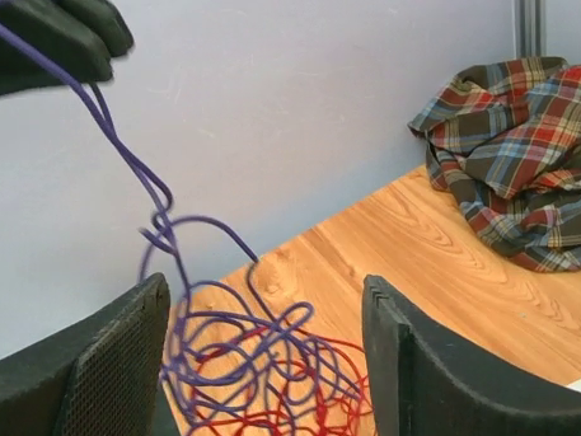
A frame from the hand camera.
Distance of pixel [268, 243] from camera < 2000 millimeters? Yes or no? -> Yes.
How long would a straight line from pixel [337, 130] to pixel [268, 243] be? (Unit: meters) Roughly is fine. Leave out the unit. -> 0.19
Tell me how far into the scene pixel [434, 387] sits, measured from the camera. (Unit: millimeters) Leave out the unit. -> 79
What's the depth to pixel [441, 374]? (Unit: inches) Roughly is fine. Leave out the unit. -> 3
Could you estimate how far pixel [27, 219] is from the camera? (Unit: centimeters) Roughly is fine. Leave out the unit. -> 63
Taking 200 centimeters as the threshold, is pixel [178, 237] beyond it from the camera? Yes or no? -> No.
